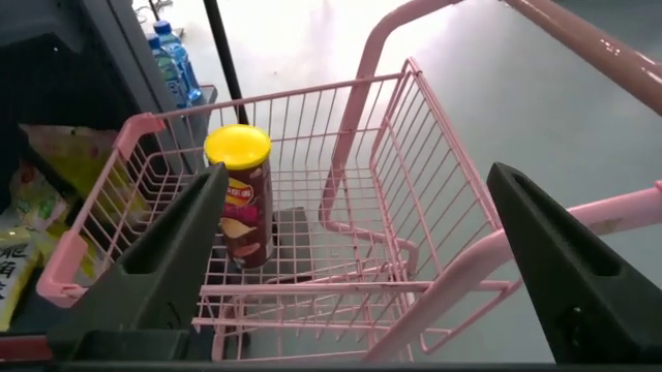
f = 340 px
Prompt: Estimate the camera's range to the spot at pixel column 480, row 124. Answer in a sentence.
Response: In camera coordinates, the spot at pixel column 480, row 124 has a depth of 63.8 in.

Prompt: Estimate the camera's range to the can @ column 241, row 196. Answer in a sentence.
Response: In camera coordinates, the can @ column 241, row 196 has a depth of 15.0 in.

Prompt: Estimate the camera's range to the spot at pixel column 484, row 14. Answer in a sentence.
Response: In camera coordinates, the spot at pixel column 484, row 14 has a depth of 93.1 in.

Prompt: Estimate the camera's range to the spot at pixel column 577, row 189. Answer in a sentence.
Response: In camera coordinates, the spot at pixel column 577, row 189 has a depth of 53.5 in.

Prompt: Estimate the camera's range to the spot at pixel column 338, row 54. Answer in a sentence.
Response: In camera coordinates, the spot at pixel column 338, row 54 has a depth of 82.9 in.

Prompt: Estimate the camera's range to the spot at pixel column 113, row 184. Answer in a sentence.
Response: In camera coordinates, the spot at pixel column 113, row 184 has a depth of 21.7 in.

